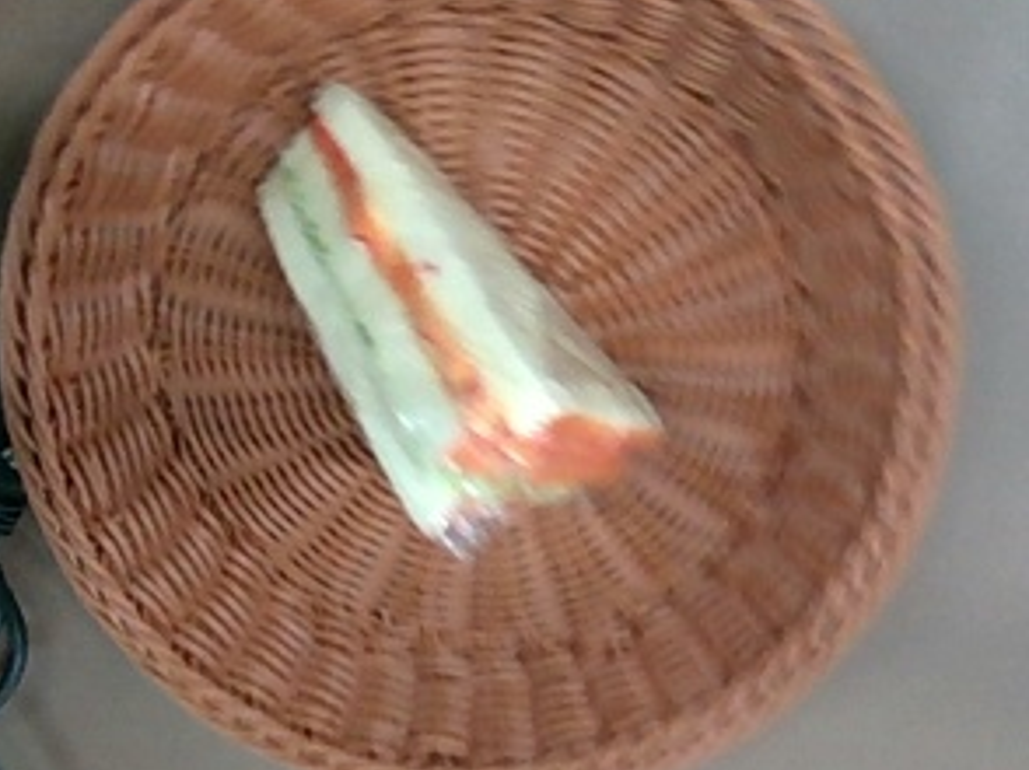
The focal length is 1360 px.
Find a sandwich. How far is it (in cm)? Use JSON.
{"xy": [449, 355], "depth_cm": 35.4}
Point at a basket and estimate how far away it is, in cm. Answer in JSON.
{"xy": [789, 138], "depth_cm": 41.1}
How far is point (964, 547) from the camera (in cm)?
47.9
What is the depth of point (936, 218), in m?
0.39
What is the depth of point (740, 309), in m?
0.45
